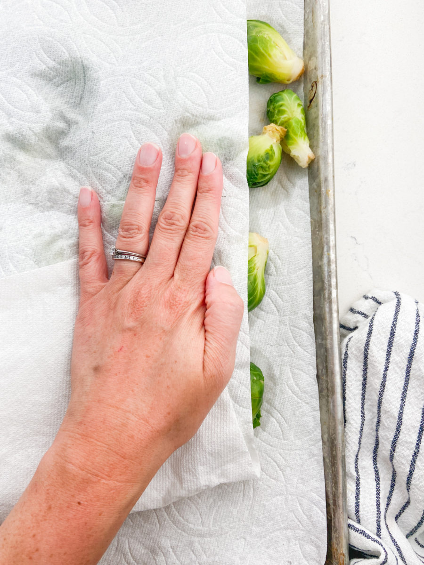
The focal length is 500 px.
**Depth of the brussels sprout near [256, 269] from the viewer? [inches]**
The depth is 11.0 inches.

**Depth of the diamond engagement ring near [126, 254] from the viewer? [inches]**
The depth is 9.6 inches.

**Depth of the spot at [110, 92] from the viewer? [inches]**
The depth is 10.1 inches.

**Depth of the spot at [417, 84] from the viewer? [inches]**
The depth is 12.8 inches.

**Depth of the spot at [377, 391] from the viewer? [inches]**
The depth is 11.8 inches.

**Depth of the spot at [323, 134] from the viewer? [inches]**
The depth is 11.0 inches.

